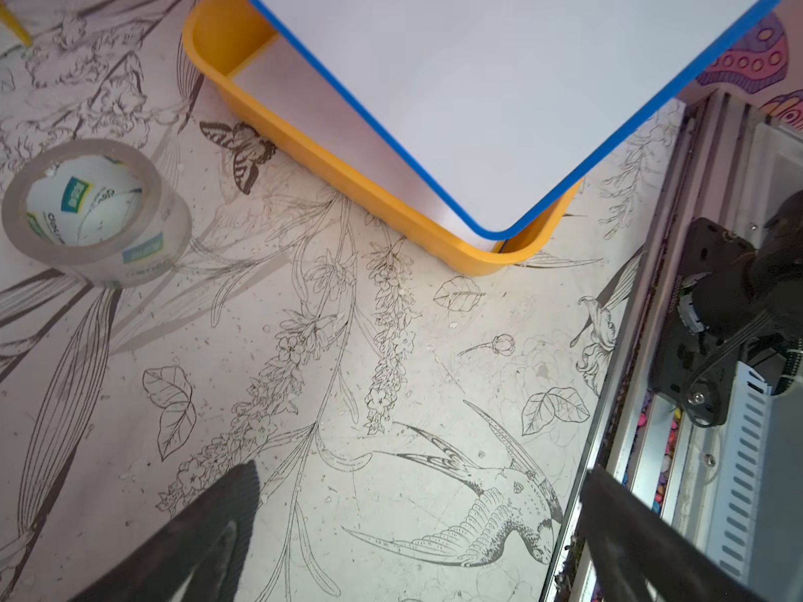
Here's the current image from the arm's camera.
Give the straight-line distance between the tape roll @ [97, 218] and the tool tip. 14.4 in
